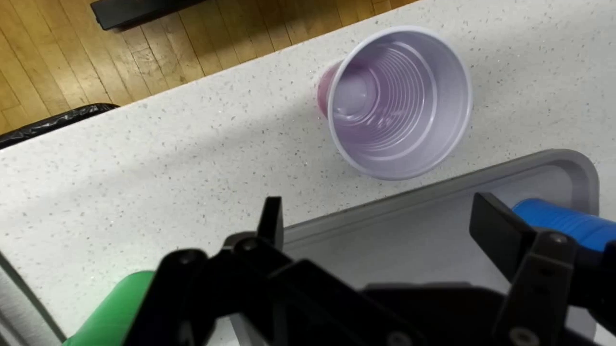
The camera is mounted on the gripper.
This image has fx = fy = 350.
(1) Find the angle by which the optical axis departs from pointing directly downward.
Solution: Around 19 deg
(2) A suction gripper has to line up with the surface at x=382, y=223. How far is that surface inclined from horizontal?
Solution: Around 0 deg
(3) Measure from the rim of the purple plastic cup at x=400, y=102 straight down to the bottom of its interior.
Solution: Around 4.7 inches
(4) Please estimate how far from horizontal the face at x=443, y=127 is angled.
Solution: Around 81 deg
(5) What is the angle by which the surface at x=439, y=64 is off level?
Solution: Around 80 deg
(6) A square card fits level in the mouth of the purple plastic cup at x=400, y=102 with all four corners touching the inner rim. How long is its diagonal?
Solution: Around 3.3 inches
